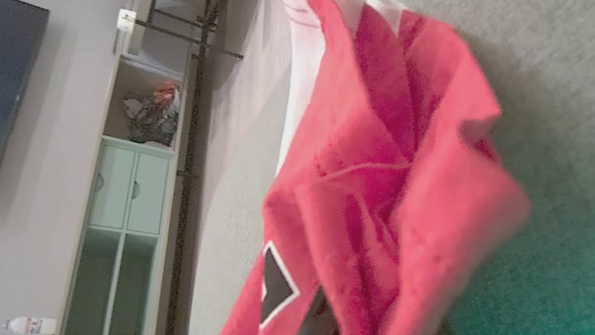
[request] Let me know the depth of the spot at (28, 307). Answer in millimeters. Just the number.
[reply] 2020
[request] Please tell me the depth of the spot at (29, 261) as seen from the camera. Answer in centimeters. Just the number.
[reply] 209.2
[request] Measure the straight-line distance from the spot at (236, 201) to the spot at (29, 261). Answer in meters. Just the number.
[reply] 2.025
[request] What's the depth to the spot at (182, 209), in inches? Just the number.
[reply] 88.2
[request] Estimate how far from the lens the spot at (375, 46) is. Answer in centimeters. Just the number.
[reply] 12.8
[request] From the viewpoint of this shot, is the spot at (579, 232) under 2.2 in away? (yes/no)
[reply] no
